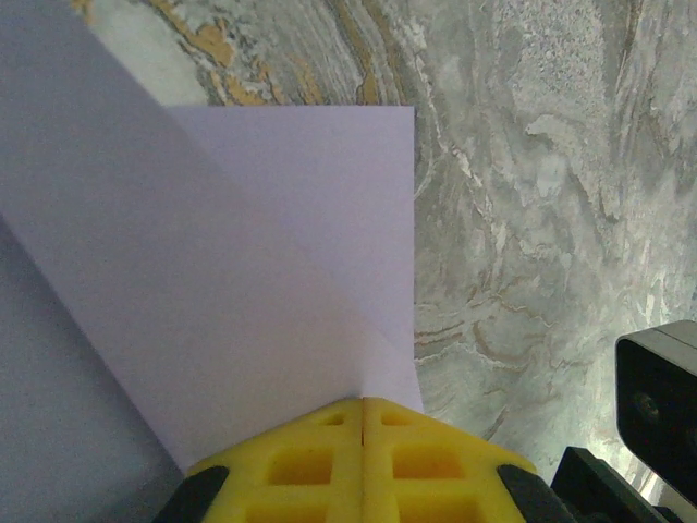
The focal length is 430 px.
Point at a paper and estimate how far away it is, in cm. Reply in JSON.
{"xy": [223, 332], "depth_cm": 6.7}
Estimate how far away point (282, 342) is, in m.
0.075
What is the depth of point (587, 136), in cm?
16.3
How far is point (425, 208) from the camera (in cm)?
10.0
